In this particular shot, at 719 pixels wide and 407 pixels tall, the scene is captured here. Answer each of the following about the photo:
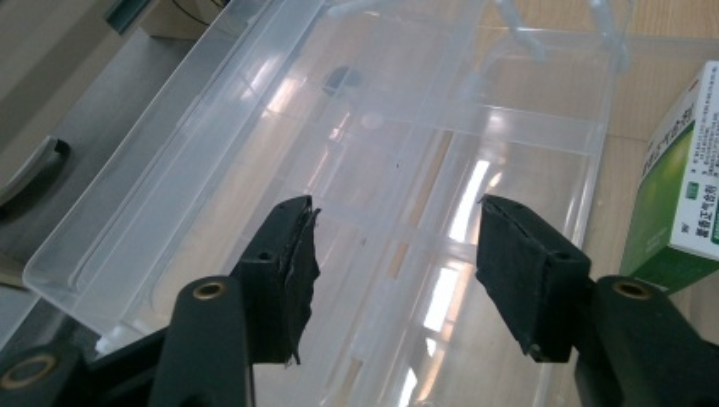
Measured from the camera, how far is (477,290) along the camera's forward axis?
30.4 centimetres

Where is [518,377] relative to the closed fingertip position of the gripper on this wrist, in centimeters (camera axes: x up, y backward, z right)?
(-12.1, -15.6, 10.6)

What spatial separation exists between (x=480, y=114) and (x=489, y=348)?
8.98 inches

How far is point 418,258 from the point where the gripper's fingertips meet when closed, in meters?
0.224

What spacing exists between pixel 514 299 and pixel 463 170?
285 mm

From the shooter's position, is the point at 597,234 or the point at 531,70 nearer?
the point at 597,234

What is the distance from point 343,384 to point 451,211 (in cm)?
17.6

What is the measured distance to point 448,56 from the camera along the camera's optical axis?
429mm

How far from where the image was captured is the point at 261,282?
73 millimetres

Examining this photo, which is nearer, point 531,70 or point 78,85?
point 531,70

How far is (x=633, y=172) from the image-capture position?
1.029 ft

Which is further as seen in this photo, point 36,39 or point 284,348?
point 36,39

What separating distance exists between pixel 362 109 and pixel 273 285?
37.6cm

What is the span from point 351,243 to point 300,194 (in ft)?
0.275

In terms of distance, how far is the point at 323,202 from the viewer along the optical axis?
1.257ft

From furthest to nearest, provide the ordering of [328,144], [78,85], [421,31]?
1. [78,85]
2. [421,31]
3. [328,144]

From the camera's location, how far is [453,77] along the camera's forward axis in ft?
1.355

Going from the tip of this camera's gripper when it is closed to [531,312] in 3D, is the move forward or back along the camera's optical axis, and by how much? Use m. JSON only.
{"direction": "back", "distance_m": 0.037}

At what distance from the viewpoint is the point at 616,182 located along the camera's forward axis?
31.4 cm

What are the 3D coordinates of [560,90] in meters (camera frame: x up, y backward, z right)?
(0.113, -0.370, 0.202)

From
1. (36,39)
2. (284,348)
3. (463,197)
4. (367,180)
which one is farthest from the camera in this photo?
(36,39)

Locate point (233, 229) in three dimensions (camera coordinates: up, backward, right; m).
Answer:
(-0.029, -0.396, -0.137)

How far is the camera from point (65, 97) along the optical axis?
1064 mm

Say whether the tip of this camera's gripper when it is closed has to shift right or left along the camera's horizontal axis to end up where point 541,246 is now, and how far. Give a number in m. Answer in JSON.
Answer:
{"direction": "right", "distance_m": 0.027}

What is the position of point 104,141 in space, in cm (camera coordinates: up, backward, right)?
(24.7, -147.1, -103.2)

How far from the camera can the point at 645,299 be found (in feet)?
0.209

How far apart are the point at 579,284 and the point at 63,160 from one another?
189.8 centimetres
